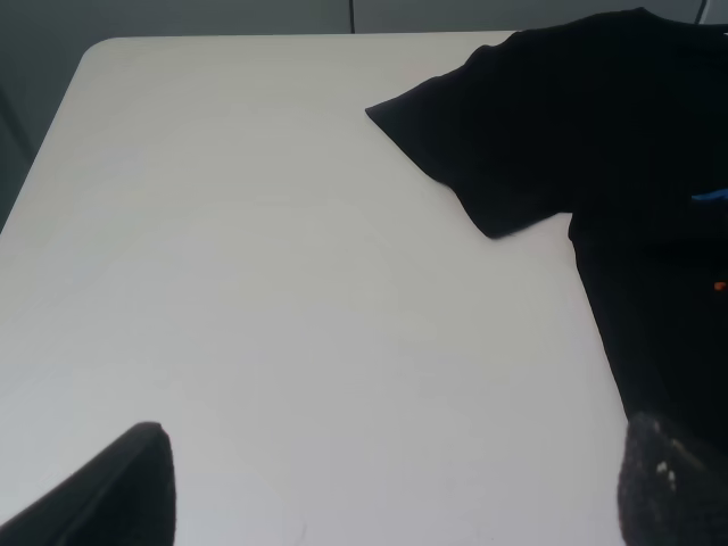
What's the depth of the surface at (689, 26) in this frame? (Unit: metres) 0.607 m
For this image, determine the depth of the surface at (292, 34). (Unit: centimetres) 65.1 cm
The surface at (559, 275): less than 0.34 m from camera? no
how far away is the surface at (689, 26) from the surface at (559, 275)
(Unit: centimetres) 32.3 cm
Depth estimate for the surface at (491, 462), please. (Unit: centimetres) 34.7 cm
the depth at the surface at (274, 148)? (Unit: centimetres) 50.7 cm
